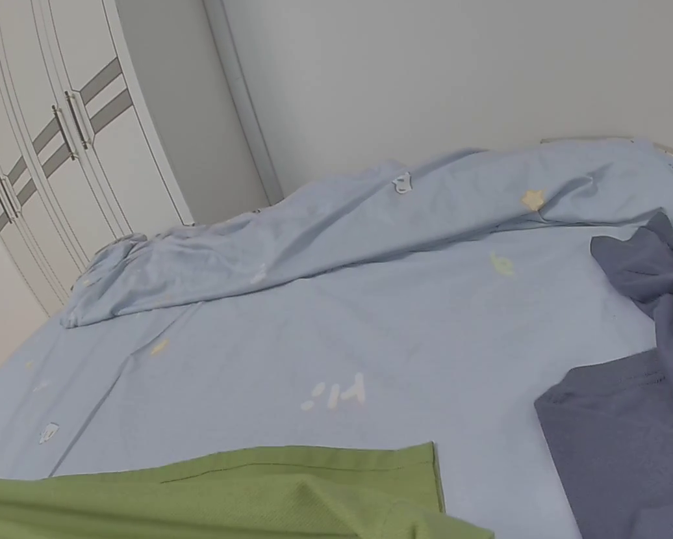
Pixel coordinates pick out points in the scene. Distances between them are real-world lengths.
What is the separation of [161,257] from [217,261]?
20.7cm

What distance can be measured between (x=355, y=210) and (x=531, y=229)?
0.245 metres

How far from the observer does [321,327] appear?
334 mm

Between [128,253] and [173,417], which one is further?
[128,253]

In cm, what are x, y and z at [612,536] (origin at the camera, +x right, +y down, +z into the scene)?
(11.8, 11.1, 8.2)

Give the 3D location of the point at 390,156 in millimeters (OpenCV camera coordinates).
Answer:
(210, -473, 1404)

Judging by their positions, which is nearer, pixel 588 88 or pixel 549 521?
pixel 549 521

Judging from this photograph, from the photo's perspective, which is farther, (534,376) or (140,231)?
(140,231)

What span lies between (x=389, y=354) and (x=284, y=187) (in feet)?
4.845

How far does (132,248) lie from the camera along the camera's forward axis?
1.000m

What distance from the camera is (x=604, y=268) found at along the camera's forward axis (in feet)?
0.887

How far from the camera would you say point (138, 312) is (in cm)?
61.2

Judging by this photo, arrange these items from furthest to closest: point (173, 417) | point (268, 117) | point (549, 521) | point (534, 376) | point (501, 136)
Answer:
point (268, 117)
point (501, 136)
point (173, 417)
point (534, 376)
point (549, 521)

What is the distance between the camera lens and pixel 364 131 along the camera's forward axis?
4.600 feet

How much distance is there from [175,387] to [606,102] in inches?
61.17

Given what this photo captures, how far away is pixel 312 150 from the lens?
151.5cm

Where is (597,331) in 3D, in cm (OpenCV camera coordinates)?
(19.7, 3.7, 20.4)

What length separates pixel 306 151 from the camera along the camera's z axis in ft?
5.003

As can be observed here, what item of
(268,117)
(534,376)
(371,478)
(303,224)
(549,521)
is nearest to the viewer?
(549,521)

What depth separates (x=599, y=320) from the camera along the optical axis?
215 millimetres

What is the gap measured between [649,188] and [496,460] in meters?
0.440

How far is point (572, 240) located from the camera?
346 millimetres

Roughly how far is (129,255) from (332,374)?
0.922 meters
